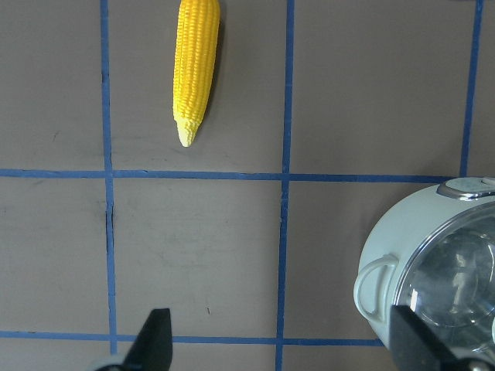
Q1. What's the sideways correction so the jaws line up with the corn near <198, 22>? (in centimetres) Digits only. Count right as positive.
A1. -7.3

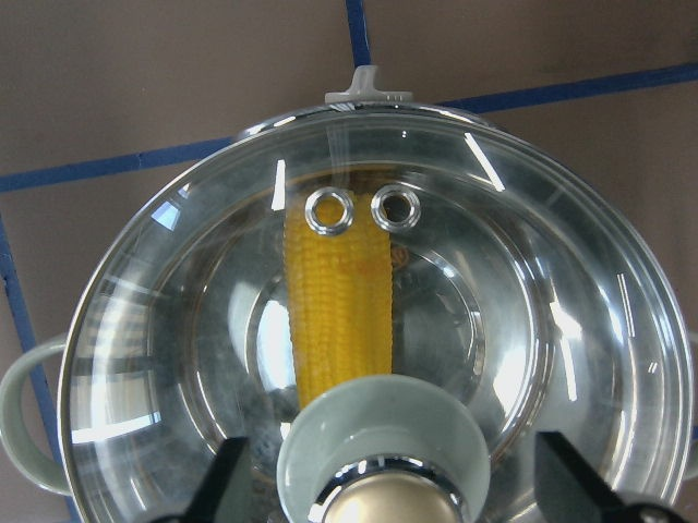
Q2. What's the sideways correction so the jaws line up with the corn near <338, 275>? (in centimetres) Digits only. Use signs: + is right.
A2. -1.8

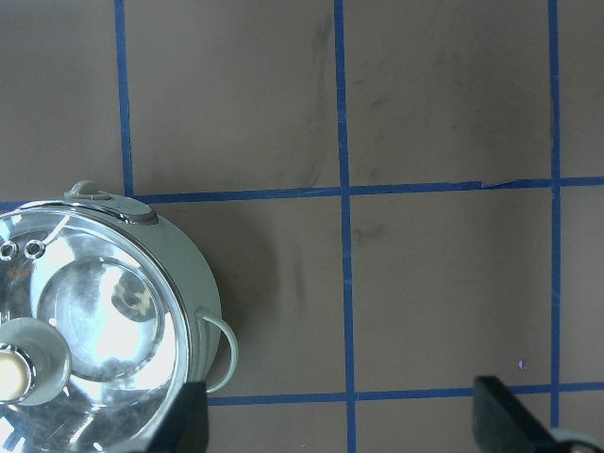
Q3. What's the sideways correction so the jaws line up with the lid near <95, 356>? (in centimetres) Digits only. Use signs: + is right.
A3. -22.0

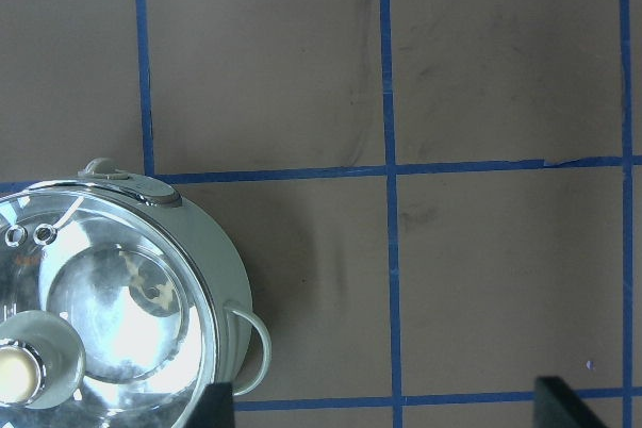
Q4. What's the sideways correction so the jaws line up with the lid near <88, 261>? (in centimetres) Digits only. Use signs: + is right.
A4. -23.0

